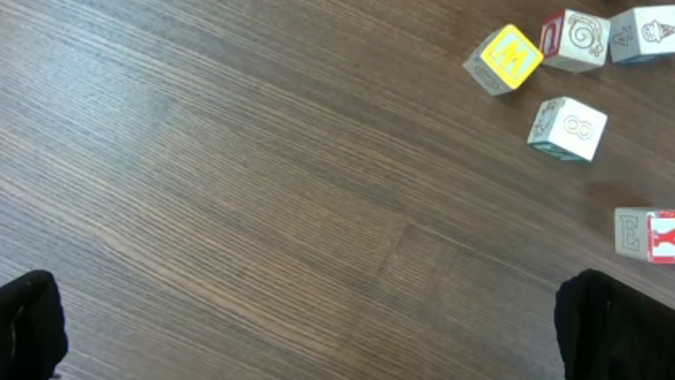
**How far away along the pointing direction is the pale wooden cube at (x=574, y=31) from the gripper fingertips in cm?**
23.8 centimeters

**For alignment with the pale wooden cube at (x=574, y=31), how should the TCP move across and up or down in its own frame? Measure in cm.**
15.6 centimeters to the right, 2.3 centimeters down

